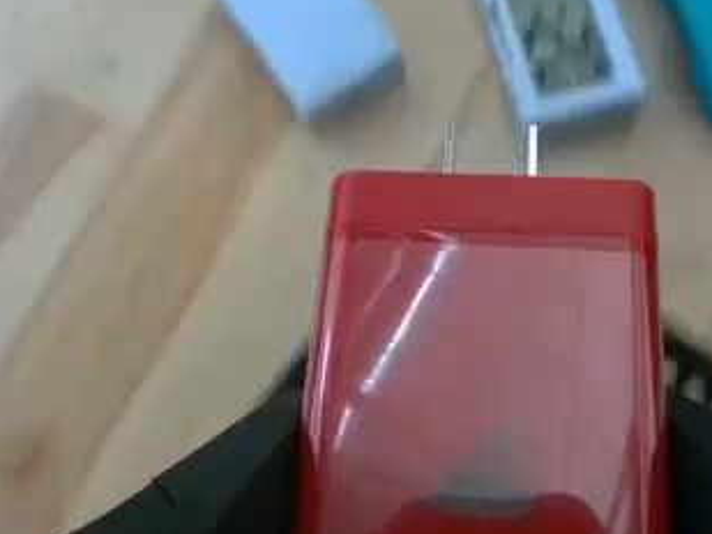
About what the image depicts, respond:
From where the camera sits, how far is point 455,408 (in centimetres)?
8.8

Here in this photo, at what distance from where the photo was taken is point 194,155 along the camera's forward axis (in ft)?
0.763

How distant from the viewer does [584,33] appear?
0.211 meters

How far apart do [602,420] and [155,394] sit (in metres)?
0.158

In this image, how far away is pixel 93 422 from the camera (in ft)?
0.710

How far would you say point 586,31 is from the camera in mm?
211

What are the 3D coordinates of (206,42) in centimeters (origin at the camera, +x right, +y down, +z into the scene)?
(-4.7, -7.1, 24.2)

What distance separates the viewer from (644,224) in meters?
0.093

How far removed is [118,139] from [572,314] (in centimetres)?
18.4

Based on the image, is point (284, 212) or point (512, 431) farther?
point (284, 212)

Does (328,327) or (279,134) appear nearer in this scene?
(328,327)

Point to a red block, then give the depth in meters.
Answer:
(487, 394), 0.088 meters

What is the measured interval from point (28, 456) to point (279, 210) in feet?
0.329

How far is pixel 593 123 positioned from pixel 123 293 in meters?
0.145

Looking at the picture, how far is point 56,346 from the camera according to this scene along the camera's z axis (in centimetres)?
22.4

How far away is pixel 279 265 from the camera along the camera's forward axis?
0.220 m

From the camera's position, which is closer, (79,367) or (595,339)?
(595,339)

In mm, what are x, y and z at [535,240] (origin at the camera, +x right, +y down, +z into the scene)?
(23, -3, 93)
